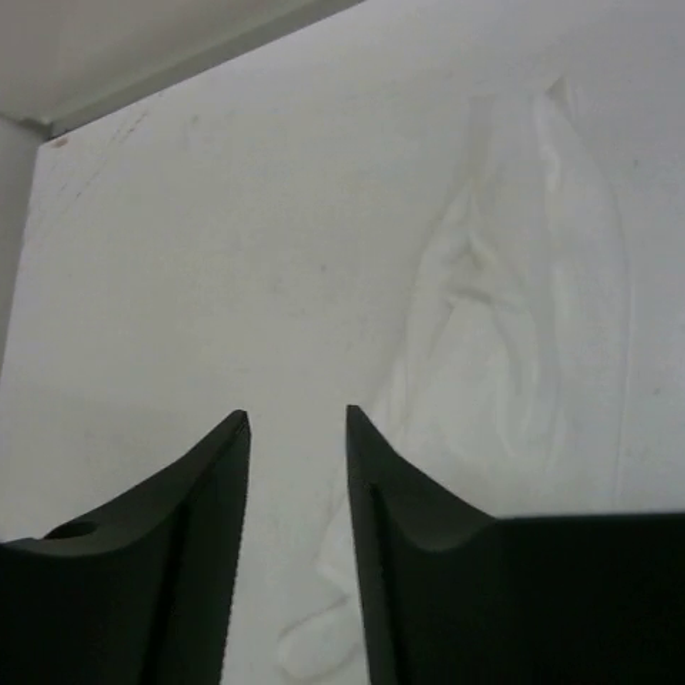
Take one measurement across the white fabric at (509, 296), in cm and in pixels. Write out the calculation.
True size ≈ 11.7 cm
Edge pixels: (414, 291), (629, 303)
Size in pixels = √((629 − 414)² + (303 − 291)²) = 215 px
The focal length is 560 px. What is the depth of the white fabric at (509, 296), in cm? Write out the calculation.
Depth = focal length × true size ÷ size in pixels = 560 × 11.7 ÷ 215 = 30.5 cm
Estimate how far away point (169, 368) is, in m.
0.47
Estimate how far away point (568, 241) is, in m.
0.29
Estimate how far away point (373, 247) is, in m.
0.37
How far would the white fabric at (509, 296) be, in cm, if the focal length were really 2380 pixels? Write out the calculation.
Depth = focal length × true size ÷ size in pixels = 2380 × 11.7 ÷ 215 = 129.5 cm
